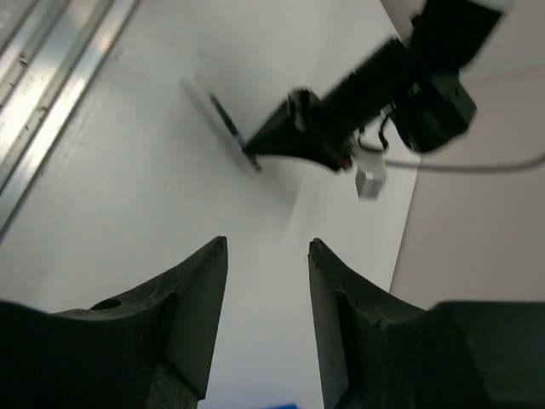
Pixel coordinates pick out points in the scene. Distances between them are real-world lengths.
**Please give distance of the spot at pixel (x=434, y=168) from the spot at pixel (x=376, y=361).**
859 millimeters

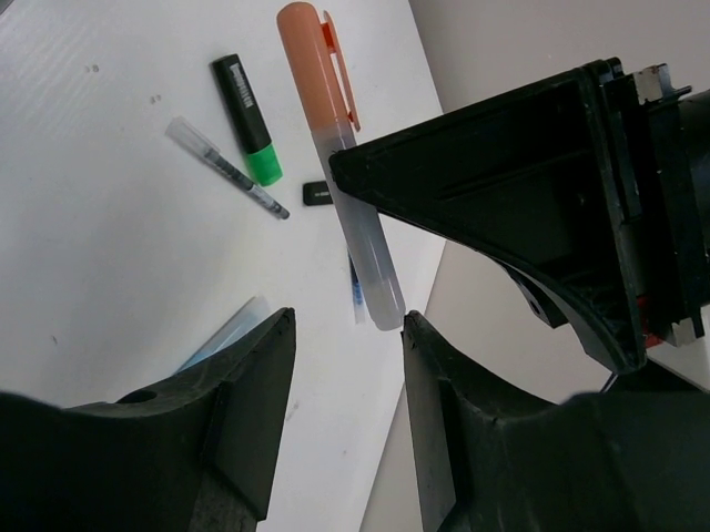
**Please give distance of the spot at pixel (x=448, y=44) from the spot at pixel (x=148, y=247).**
594 millimeters

